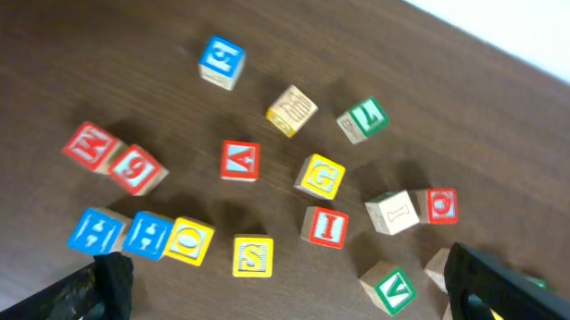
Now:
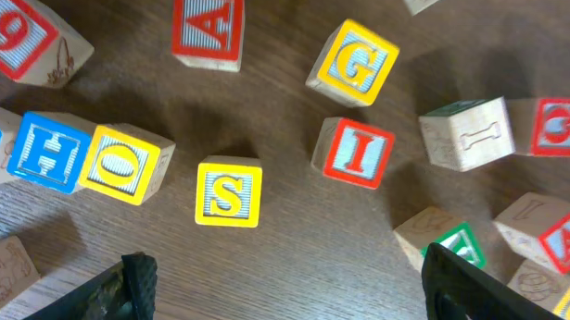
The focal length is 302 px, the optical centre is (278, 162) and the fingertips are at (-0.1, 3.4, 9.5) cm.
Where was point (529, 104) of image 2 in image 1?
[423, 193]
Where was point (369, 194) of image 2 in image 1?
[339, 254]
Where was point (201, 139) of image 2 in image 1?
[231, 224]
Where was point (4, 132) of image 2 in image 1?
[123, 224]
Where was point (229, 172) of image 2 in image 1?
[253, 242]
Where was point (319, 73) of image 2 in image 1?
[302, 182]
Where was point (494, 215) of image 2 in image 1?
[423, 265]
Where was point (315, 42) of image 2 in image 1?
[298, 161]
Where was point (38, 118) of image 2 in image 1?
[144, 215]
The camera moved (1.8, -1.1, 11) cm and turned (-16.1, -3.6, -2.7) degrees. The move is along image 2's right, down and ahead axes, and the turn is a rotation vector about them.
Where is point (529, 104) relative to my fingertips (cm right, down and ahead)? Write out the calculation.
In image 1: (423, 193)
Lens distortion: small
Corrected for the turn = (423, 193) rotated by (16.1, 3.6, 2.7) degrees = (449, 115)
Shift in x = 449 - 529 = -80 px
Pixels from centre = 449 - 278 = 171 px
Depth = (focal length × move right - pixels from centre × move ahead) / shift = (302 × 1.8 - 171 × 11) / (-80) = (543.6 - 1881) / (-80) = -1337.4 / (-80) = 16.7 cm
Right of the camera ≈ 14.1 cm
Down from the camera ≈ -3.3 cm
Offset = (right, down, depth) - fingertips = (14.1, -3.3, 16.7) - (-0.1, 3.4, 9.5) = (14.2, -6.7, 7.2) cm
Would closing now pinch that exact spot? no
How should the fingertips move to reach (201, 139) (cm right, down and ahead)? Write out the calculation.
In image 1: (231, 224)
Lens distortion: small
Corrected for the turn = (231, 224) rotated by (16.1, 3.6, 2.7) degrees = (250, 136)
Shift in x = 250 - 201 = 49 px
Pixels from centre = 250 - 278 = -28 px
Depth = (focal length × move right - pixels from centre × move ahead) / shift = (302 × 1.8 - (-28) × 11) / 49 = (543.6 - (-308)) / 49 = 851.6 / 49 = 17.4 cm
Right of the camera = (x - centre x) × depth / focal length = (201 - 278) × 17.4 / 302 = -4.4 cm
Down from the camera = (y - centre y) × depth / focal length = (139 - 162) × 17.4 / 302 = -1.3 cm
Offset = (right, down, depth) - fingertips = (-4.4, -1.3, 17.4) - (-0.1, 3.4, 9.5) = (-4.3, -4.7, 7.9) cm
Would closing now pinch that exact spot? no
